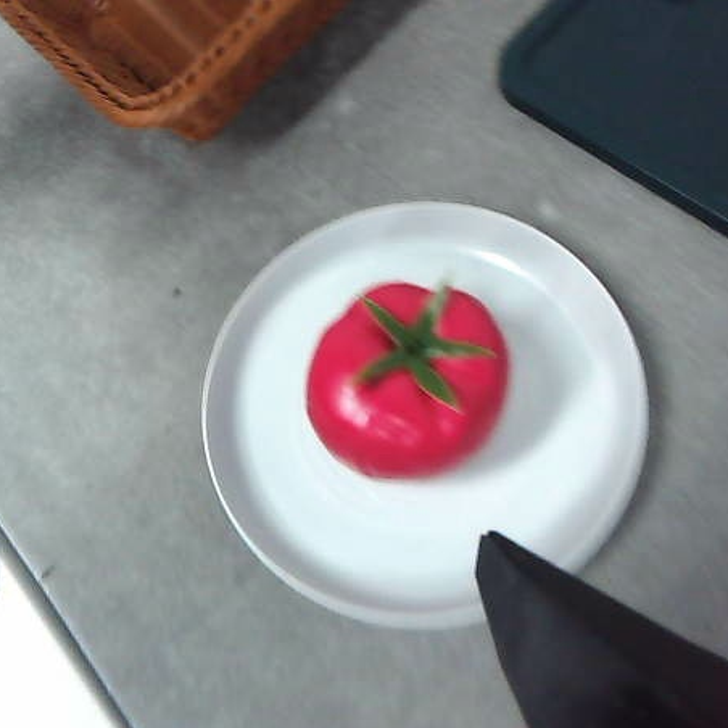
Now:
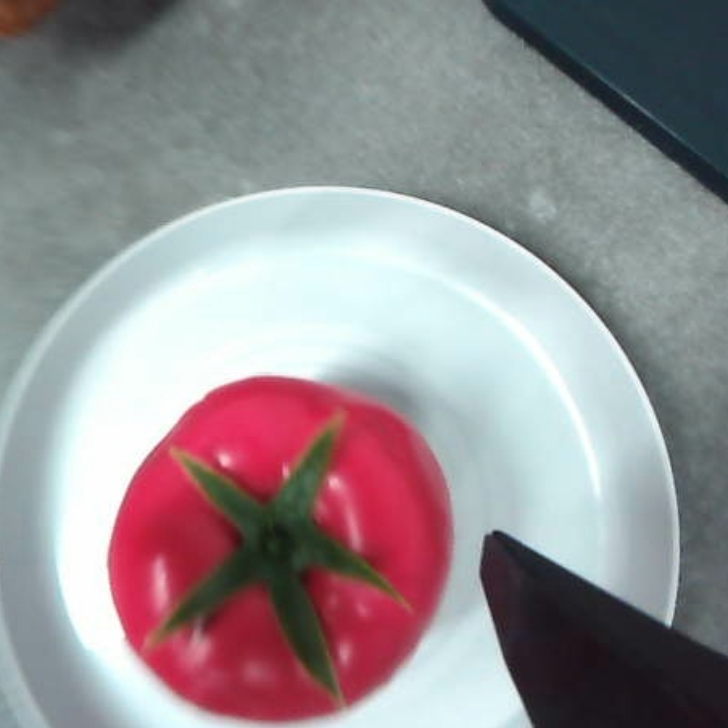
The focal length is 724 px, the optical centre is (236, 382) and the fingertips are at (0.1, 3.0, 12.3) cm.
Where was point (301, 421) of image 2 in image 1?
[424, 295]
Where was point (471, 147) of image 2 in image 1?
[501, 181]
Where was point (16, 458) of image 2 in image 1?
[219, 377]
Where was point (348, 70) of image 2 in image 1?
[419, 142]
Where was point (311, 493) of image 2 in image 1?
[435, 323]
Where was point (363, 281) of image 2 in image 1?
[435, 259]
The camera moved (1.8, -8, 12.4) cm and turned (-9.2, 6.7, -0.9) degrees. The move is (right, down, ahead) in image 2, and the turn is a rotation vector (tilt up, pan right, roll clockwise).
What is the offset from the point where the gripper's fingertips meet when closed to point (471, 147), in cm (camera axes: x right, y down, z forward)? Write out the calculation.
Match in image 1: (501, 181)
Lens distortion: small
With the camera's turn undone = (501, 181) rotated by (9.2, -6.7, 0.9) degrees = (425, 62)
Shift in y = 62 - 147 = -85 px
Pixels from centre = 62 - 382 = -320 px
Depth = (focal length * move down - pixels from centre * move ahead) / shift = (724 * (-8) - (-320) * 12.4) / (-85) = (-5792 - (-3968)) / (-85) = -1824 / (-85) = 21.5 cm
Right of the camera = (x - centre x) * depth / focal length = (471 - 236) * 21.5 / 724 = 7.0 cm
Down from the camera = (y - centre y) * depth / focal length = (147 - 382) * 21.5 / 724 = -7.0 cm
From the fingertips = (right, down, depth) - fingertips = (7.0, -7.0, 21.5) - (0.1, 3.0, 12.3) = (6.9, -10.0, 9.2) cm
Would the fingertips close on that exact spot? no
